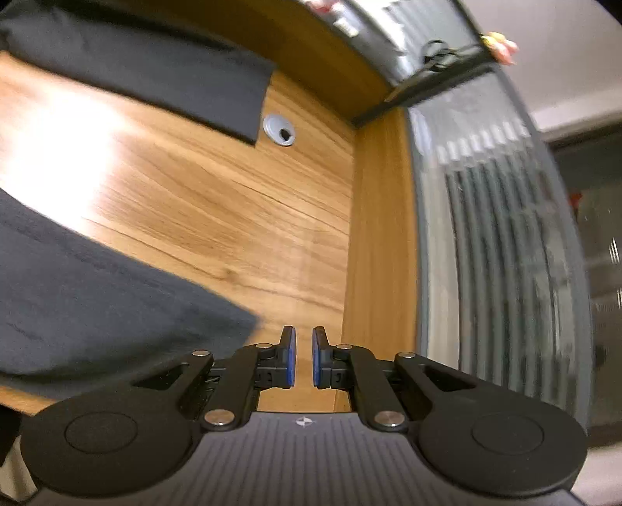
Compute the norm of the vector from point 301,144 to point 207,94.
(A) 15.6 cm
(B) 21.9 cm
A
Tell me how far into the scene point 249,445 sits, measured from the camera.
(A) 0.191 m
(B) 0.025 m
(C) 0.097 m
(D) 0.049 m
D
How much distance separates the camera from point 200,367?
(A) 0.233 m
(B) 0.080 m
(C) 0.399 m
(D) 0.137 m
B
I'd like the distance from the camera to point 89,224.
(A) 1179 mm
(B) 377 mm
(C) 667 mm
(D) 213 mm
D
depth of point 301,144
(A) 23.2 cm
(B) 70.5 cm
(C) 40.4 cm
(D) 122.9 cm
C
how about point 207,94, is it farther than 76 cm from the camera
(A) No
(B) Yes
A
